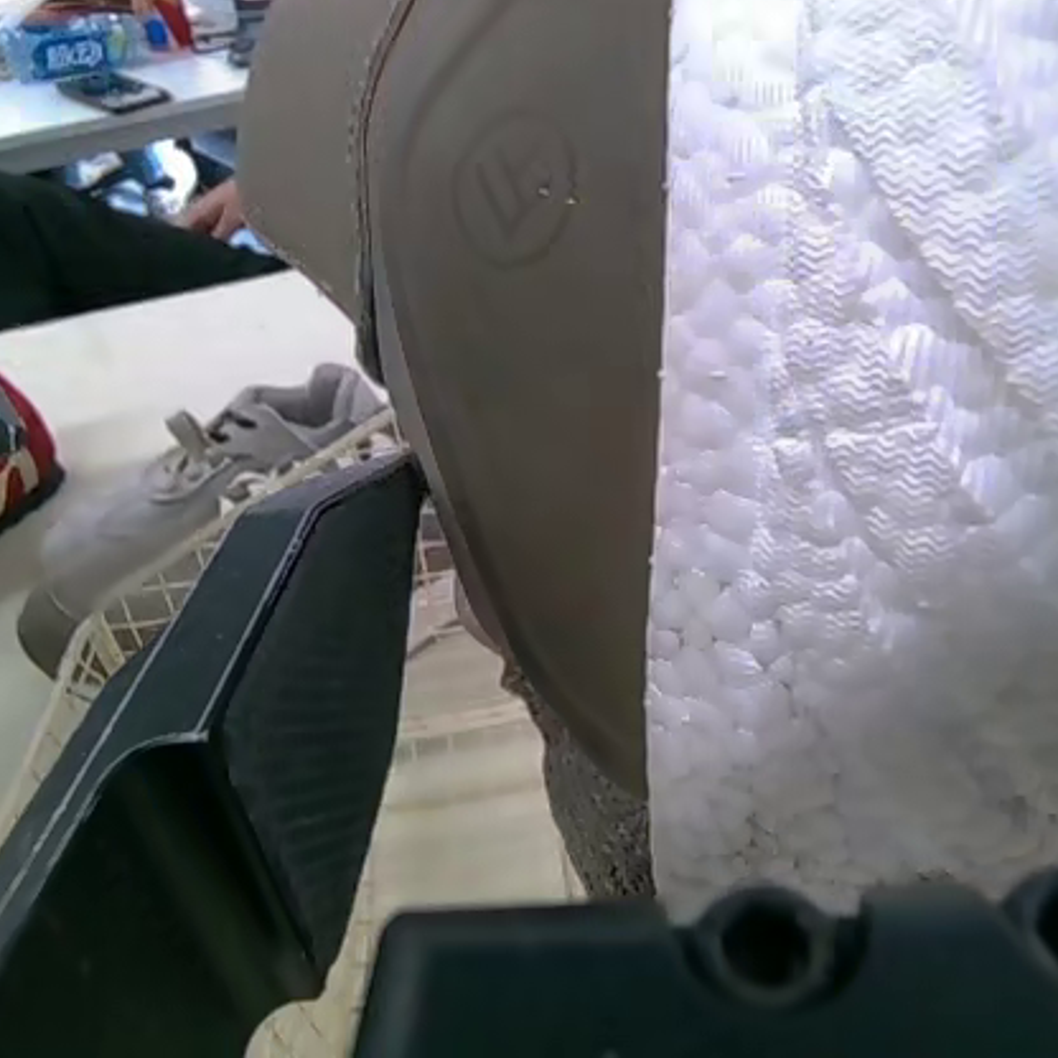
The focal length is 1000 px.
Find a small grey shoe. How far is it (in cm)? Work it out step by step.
Position in the image: (268, 433)
Endpoints: (17, 623), (334, 367)
Span in pixels = sqrt((334 - 17)^2 + (623 - 367)^2) = 407 px
Physical span ≈ 18.1 cm
Depth = focal length * physical span / span in pixels = 1000 * 18.1 / 407 = 44.5 cm
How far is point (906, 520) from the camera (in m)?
0.063
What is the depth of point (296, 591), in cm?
7.3
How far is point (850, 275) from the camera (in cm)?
6.2
